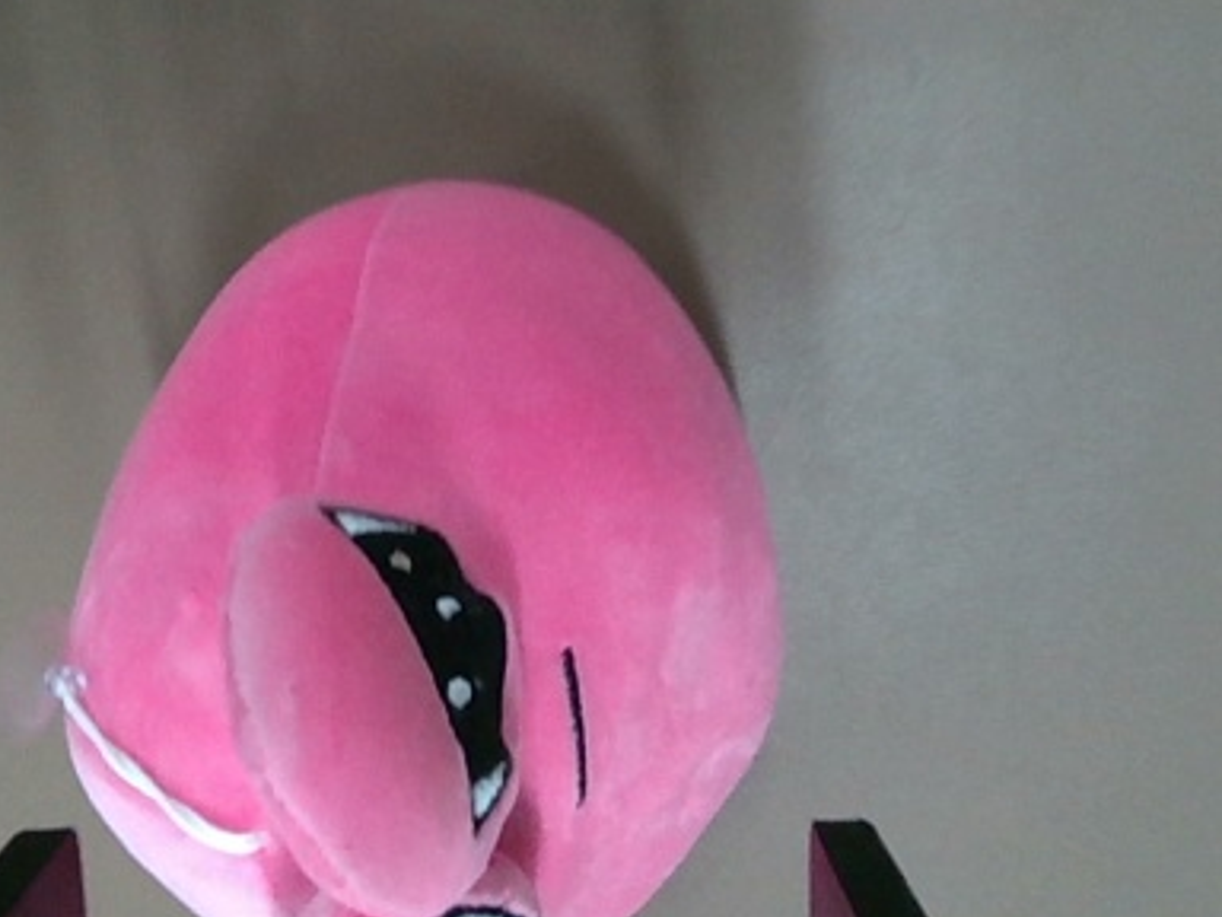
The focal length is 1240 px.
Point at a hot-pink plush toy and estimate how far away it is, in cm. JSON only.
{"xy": [418, 676], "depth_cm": 17.5}
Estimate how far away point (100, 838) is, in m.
0.404
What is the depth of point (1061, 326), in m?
0.317
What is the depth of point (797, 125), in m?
0.316
